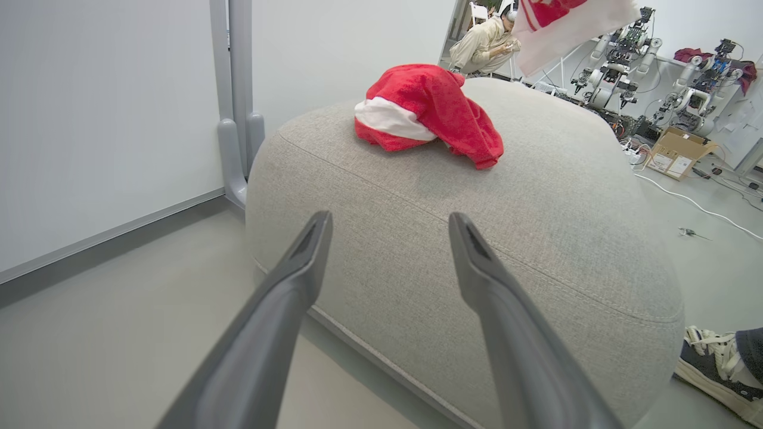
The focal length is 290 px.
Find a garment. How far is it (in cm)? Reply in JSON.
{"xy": [417, 109], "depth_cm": 33.1}
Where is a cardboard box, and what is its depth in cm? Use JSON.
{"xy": [679, 149], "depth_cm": 186.8}
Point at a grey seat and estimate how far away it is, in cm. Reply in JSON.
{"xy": [555, 206], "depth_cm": 32.5}
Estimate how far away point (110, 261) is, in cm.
56.6
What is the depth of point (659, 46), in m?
2.13
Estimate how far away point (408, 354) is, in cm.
36.9
